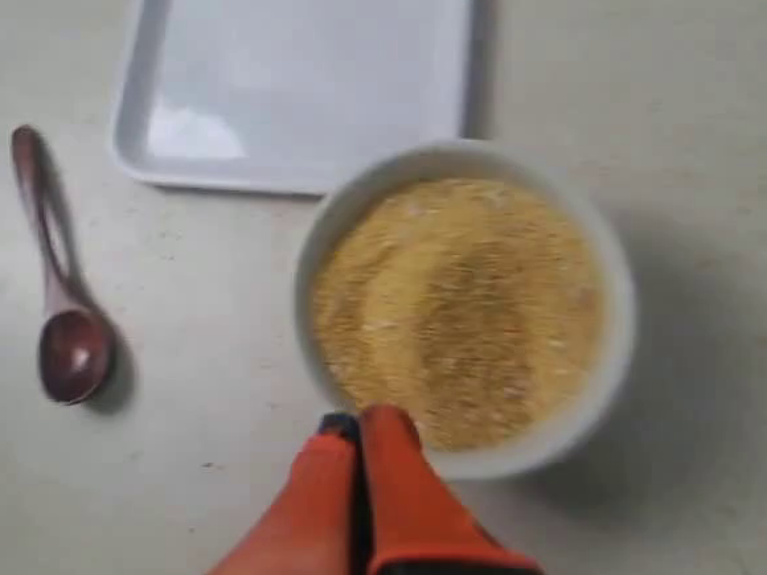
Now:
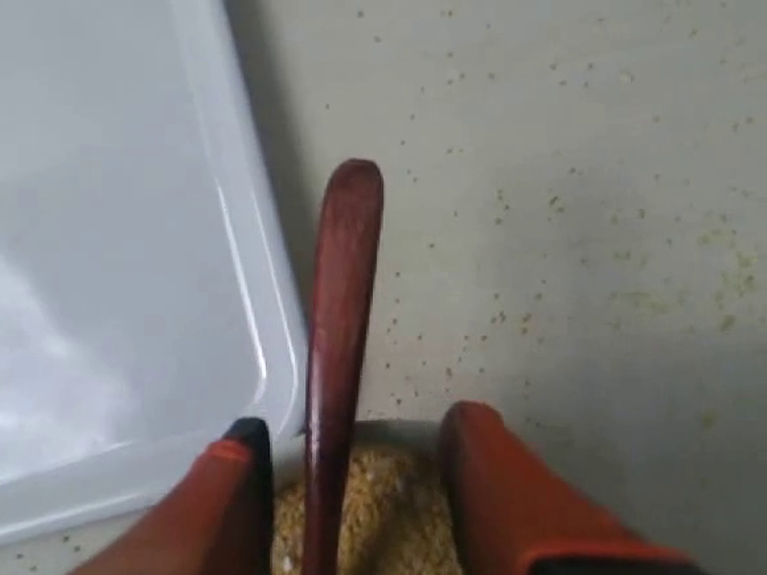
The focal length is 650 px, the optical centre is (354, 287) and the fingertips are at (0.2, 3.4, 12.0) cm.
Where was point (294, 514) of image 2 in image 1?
[435, 192]
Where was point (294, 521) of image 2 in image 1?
[435, 196]
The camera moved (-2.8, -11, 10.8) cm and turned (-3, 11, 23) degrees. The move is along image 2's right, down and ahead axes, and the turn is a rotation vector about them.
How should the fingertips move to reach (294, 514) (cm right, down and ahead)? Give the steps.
Same point in image 1: (435, 192)
Lens distortion: small
With the camera's turn undone = (435, 192) rotated by (3, -11, -23) degrees = (262, 158)
Disparity in y = 158 - 514 = -356 px
Pixels from centre = 158 - 287 = -129 px
Depth = (focal length * move down - pixels from centre * move ahead) / disparity = (650 * (-11) - (-129) * 10.8) / (-356) = (-7150 - (-1393.2)) / (-356) = -5756.8 / (-356) = 16.2 cm
Right of the camera = (x - centre x) * depth / focal length = (294 - 354) * 16.2 / 650 = -1.5 cm
Down from the camera = (y - centre y) * depth / focal length = (514 - 287) * 16.2 / 650 = 5.7 cm
Offset = (right, down, depth) - fingertips = (-1.5, 5.7, 16.2) - (0.2, 3.4, 12.0) = (-1.7, 2.3, 4.2) cm
Is that point where the fingertips would close? no
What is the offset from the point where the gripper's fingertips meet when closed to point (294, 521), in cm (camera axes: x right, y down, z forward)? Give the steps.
Same point in image 1: (435, 196)
Lens distortion: small
With the camera's turn undone = (435, 196) rotated by (3, -11, -23) degrees = (264, 162)
Disparity in y = 162 - 521 = -359 px
Pixels from centre = 162 - 287 = -125 px
Depth = (focal length * move down - pixels from centre * move ahead) / disparity = (650 * (-11) - (-125) * 10.8) / (-359) = (-7150 - (-1350)) / (-359) = -5800 / (-359) = 16.2 cm
Right of the camera = (x - centre x) * depth / focal length = (294 - 354) * 16.2 / 650 = -1.5 cm
Down from the camera = (y - centre y) * depth / focal length = (521 - 287) * 16.2 / 650 = 5.8 cm
Offset = (right, down, depth) - fingertips = (-1.5, 5.8, 16.2) - (0.2, 3.4, 12.0) = (-1.7, 2.4, 4.2) cm
Is that point where the fingertips would close? no
